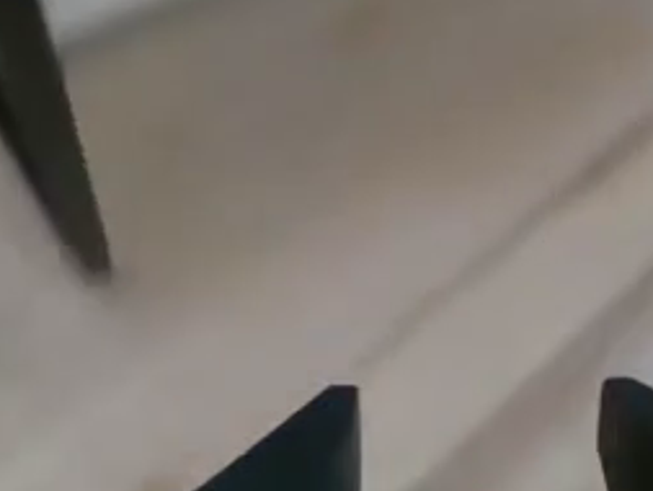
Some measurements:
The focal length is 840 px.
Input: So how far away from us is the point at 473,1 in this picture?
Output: 35.6 cm.
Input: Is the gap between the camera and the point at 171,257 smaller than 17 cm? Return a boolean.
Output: False
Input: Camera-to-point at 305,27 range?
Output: 34.0 cm.
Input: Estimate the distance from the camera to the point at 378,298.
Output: 31.5 cm.
